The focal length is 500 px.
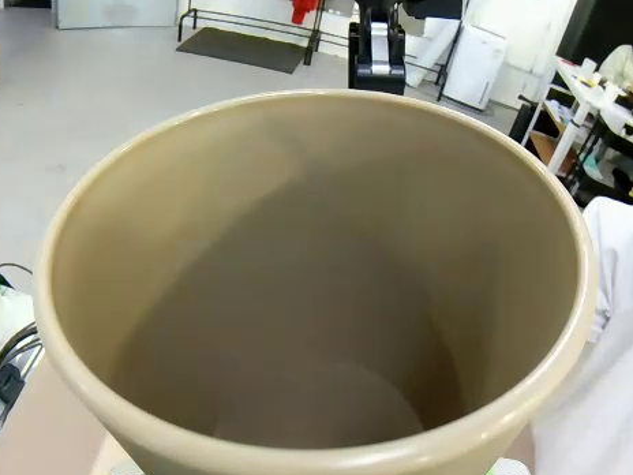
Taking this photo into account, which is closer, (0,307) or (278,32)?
(0,307)

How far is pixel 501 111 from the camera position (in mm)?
3699

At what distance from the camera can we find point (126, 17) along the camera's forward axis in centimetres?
357.4

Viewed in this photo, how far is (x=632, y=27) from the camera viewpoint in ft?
10.15

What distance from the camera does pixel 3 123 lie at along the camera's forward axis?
7.699 ft

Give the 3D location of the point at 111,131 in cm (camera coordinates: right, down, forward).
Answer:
(-108.1, -57.3, 243.3)

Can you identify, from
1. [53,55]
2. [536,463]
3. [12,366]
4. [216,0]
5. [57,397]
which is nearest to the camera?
[57,397]

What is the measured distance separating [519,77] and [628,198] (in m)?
1.76

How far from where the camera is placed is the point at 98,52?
3.20 meters

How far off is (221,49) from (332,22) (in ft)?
2.86

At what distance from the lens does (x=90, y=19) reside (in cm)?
353.4

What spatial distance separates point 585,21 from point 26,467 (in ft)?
13.38

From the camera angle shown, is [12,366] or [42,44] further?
[42,44]

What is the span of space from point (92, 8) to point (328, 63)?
6.529 feet

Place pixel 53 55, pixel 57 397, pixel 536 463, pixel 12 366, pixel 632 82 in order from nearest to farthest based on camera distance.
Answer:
pixel 57 397 → pixel 536 463 → pixel 12 366 → pixel 632 82 → pixel 53 55

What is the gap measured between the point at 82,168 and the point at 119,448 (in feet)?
6.65

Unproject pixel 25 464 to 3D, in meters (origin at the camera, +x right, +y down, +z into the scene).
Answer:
(-0.293, 0.222, 0.398)

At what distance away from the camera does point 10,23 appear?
352.6 centimetres

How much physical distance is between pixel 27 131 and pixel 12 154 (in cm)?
22.3

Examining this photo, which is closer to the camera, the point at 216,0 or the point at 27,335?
the point at 27,335

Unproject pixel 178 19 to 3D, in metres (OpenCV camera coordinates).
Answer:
(-1.107, -1.774, 3.646)

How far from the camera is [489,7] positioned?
324.2 cm

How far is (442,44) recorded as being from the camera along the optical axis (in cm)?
346.9
